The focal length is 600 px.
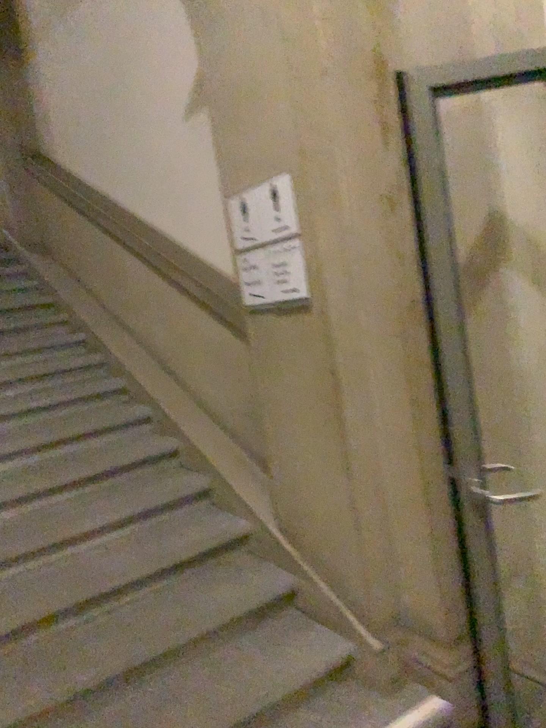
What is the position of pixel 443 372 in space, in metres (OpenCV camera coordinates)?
(0.44, 0.04, 1.56)

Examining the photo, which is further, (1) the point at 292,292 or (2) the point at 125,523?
(2) the point at 125,523

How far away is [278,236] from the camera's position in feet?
6.90

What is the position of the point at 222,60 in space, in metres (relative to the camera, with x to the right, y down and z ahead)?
(-0.18, -1.07, 2.17)

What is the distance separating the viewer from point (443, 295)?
155 cm

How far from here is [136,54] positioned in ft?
11.1

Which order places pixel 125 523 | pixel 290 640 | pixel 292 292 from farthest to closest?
pixel 125 523 > pixel 290 640 > pixel 292 292

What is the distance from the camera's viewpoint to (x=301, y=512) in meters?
2.33

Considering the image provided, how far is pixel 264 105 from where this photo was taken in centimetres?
203

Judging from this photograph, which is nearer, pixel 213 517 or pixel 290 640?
pixel 290 640

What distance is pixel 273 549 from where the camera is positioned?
2561 millimetres

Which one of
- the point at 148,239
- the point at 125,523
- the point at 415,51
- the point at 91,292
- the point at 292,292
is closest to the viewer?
the point at 415,51

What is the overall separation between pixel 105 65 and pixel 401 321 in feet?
9.49

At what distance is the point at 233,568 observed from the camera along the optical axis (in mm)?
2520

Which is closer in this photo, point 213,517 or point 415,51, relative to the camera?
point 415,51

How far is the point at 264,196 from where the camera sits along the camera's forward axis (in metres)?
2.12

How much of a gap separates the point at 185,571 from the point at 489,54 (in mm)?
2159

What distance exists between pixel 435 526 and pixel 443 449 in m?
0.46

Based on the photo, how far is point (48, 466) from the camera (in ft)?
9.79

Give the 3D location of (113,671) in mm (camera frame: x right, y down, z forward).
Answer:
(-551, 1100, 2109)

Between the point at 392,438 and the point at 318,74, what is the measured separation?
1239 millimetres

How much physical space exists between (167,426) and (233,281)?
1075 mm

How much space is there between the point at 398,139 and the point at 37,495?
2.24m
